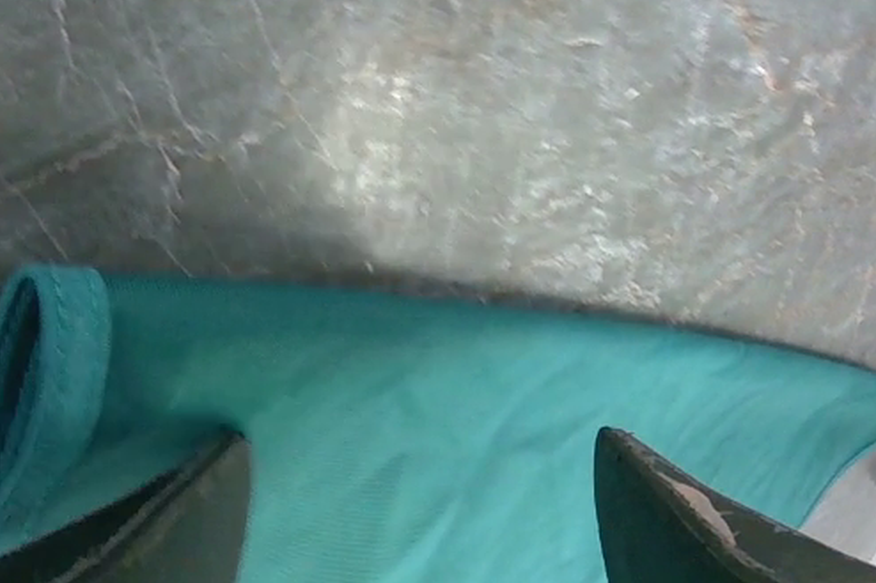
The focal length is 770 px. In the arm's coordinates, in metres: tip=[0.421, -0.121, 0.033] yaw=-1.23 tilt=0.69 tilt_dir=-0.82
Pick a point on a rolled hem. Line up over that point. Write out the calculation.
Rolled hem: at (43, 365)
Where the gripper would land: (363, 395)
Error right in the picture ≈ -0.057 m
Error up in the picture ≈ 0.037 m
Picture right, in the arm's axes = (cos(yaw), sin(yaw)) = (cos(-1.23), sin(-1.23)) = (0.334, -0.942)
Picture up, in the arm's axes = (-sin(yaw), cos(yaw)) = (0.942, 0.334)
Move = error right · picture right + error up · picture up = -0.057 · (0.334, -0.942) + 0.037 · (0.942, 0.334) = (0.016, 0.066) m
Target = tip + move = (0.421, -0.121) + (0.016, 0.066) = (0.437, -0.055) m
Length of the move = √(0.016² + 0.066²) = 0.068 m
Lined up before moving (within 0.02 m)? 0.068 ≥ 0.02, so no
